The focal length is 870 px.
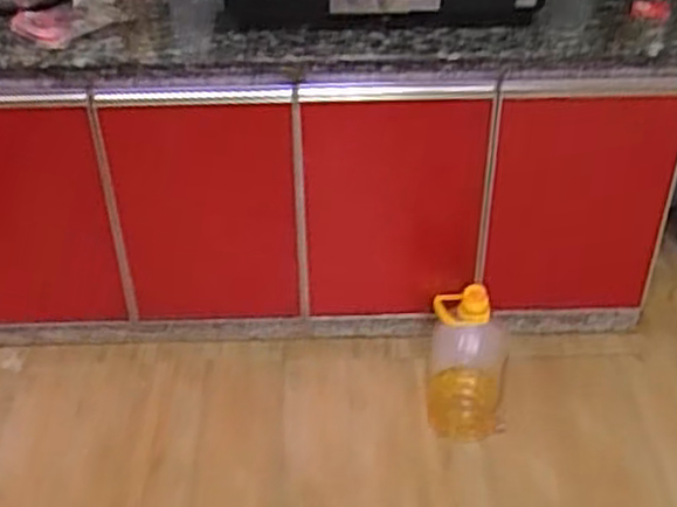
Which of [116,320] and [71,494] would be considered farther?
[116,320]

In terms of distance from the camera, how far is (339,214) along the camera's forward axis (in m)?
1.899

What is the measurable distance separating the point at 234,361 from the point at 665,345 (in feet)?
3.188

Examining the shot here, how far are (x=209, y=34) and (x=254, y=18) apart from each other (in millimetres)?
103

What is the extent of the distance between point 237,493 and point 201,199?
62.5cm

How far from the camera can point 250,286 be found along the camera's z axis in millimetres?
2059

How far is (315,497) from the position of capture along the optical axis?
1637 mm

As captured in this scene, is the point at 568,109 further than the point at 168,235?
No

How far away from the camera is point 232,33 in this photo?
1581 mm

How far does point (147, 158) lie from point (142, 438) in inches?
22.86

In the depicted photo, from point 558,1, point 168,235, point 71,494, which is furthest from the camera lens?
point 168,235

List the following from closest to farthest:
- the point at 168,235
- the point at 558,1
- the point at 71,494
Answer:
the point at 558,1 → the point at 71,494 → the point at 168,235

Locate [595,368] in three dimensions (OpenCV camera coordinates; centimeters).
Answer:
(55.8, 25.0, 187.9)

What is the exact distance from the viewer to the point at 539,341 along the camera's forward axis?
76.47 inches

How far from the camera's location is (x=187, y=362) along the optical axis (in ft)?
6.392

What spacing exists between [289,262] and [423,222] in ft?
1.090

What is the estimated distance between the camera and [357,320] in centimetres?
196.6

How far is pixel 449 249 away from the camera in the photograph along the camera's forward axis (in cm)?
194.5

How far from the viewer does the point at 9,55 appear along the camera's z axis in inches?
61.50

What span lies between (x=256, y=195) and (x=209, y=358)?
39.2cm

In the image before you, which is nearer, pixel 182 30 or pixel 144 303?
pixel 182 30

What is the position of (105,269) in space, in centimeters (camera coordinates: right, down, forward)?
(-51.0, 3.5, 190.4)

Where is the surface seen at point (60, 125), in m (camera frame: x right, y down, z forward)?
(-0.545, -0.251, 1.705)
